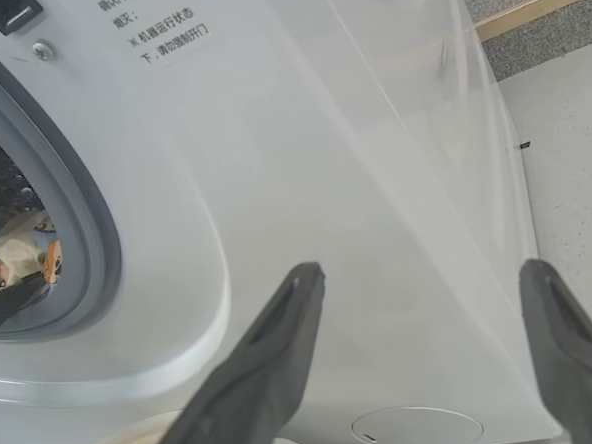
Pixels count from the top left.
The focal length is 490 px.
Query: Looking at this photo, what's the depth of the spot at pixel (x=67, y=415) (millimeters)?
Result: 481 mm
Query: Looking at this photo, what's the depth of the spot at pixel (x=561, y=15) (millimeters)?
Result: 674 mm
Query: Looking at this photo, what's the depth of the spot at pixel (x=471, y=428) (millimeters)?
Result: 377 mm
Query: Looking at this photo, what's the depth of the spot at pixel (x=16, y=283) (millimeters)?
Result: 413 mm
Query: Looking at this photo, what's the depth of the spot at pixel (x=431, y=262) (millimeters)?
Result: 240 mm
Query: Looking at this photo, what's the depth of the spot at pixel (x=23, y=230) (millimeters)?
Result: 446 mm
